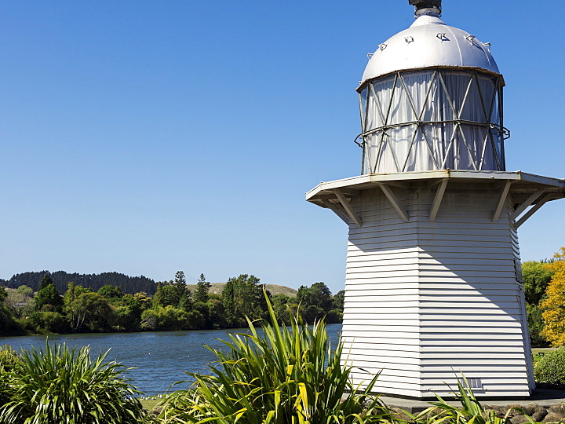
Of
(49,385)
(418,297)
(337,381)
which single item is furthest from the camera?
(418,297)

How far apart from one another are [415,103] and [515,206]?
3.65 metres

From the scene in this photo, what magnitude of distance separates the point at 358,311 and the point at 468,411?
6446mm

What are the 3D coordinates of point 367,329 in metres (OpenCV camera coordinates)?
(1.86, 2.57, 13.25)

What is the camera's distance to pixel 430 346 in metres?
12.3

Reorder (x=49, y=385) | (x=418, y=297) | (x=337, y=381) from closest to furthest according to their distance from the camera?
(x=337, y=381)
(x=49, y=385)
(x=418, y=297)

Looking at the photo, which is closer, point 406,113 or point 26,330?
point 406,113

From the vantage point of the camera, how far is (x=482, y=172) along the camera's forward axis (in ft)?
39.7

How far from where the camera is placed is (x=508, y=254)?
513 inches

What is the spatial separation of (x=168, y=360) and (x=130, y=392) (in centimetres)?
3137

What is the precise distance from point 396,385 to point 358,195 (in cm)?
428

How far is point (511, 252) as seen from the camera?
1309cm

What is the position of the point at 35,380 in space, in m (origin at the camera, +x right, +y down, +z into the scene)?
(-3.93, 2.68, 9.33)

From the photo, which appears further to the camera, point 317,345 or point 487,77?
point 487,77

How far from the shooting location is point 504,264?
12946mm

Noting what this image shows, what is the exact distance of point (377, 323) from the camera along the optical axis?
13.1m

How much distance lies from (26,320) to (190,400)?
221ft

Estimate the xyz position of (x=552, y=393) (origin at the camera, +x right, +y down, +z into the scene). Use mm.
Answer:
(5728, 3867, 13116)

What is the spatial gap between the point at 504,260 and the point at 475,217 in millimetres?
1082

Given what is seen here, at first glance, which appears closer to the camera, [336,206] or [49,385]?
[49,385]

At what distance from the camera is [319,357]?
665cm

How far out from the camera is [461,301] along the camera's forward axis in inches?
494

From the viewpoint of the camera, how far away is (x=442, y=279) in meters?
12.6
